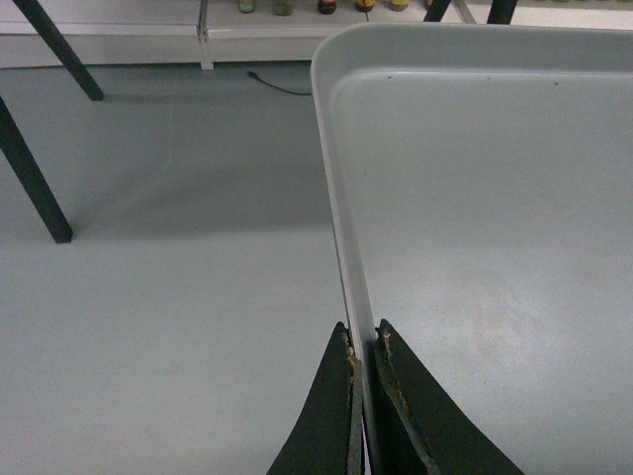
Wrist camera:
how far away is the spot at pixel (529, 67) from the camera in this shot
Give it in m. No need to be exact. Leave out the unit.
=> 0.18
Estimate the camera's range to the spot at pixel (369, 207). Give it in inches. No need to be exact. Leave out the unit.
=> 5
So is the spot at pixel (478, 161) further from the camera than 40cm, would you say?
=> no
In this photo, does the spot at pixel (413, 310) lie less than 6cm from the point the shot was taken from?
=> no
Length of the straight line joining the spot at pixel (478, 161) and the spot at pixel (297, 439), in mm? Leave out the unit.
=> 122
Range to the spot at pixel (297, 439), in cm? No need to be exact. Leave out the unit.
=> 6
